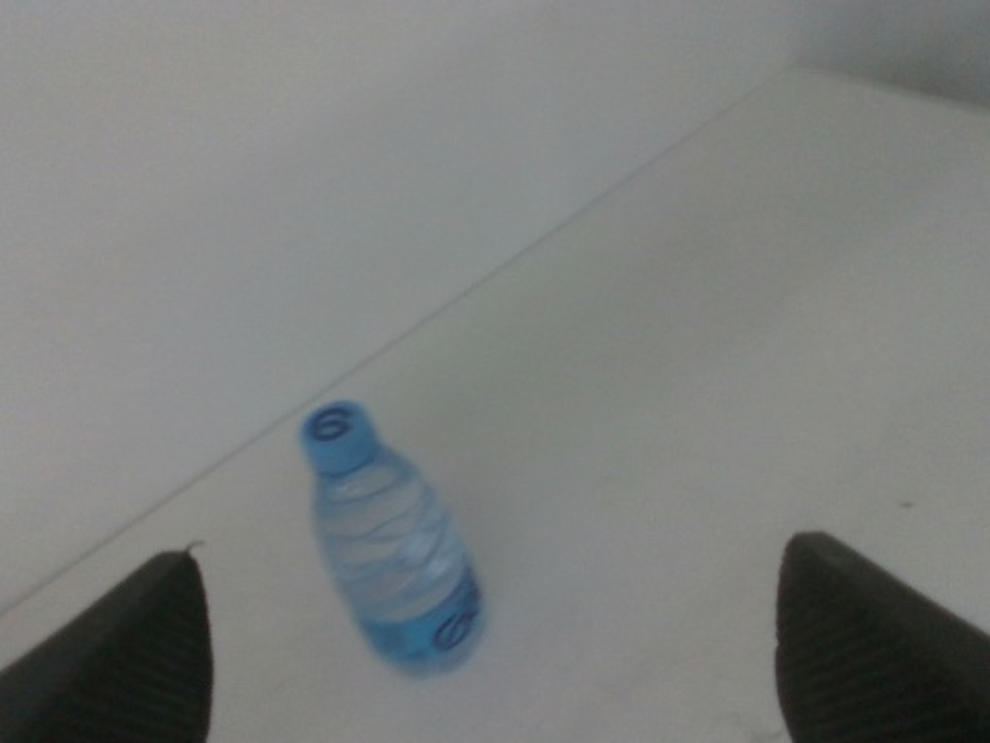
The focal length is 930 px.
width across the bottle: 5.8 centimetres
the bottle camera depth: 40.4 centimetres
